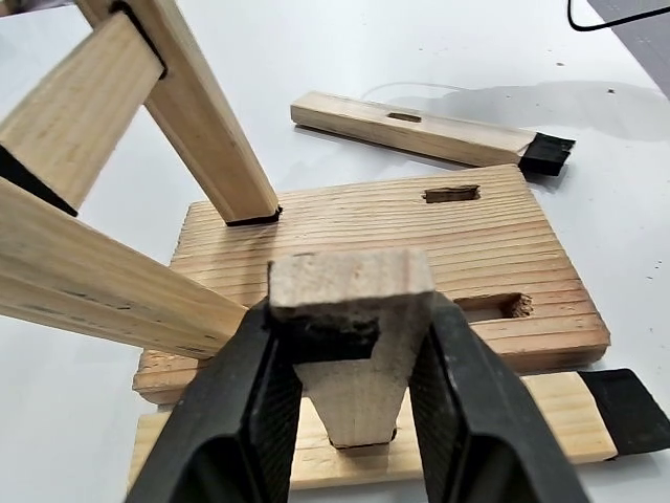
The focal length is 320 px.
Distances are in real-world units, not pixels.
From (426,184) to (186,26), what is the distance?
15.0 centimetres

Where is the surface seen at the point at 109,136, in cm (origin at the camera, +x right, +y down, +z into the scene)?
(-7.9, -4.5, 10.6)

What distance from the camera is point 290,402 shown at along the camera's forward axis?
0.238ft

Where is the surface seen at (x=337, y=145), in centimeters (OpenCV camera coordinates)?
(-0.8, -11.2, 27.8)

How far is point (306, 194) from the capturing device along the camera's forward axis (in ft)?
0.700

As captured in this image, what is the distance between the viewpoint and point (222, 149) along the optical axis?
17.3 cm

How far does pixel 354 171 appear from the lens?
0.846 ft

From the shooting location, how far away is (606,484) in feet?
0.436

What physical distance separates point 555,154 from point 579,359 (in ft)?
0.490

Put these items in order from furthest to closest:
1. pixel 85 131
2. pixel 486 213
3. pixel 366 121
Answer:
pixel 366 121 > pixel 486 213 > pixel 85 131

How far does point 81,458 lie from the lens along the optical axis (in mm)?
151

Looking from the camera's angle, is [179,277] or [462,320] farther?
[179,277]

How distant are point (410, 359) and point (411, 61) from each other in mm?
375

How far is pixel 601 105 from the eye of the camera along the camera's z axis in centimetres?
28.3

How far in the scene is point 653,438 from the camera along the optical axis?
0.428 feet

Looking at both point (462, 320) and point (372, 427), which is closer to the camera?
point (462, 320)

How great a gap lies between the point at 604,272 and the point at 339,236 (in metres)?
0.160

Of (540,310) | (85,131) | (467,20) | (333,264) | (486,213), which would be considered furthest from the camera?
(467,20)

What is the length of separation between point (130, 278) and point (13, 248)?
28 millimetres

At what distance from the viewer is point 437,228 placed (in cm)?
18.7

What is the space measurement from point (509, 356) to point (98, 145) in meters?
0.179

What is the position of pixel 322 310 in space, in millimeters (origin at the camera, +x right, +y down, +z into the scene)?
(-5, 7, 61)

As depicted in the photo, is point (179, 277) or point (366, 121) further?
point (366, 121)
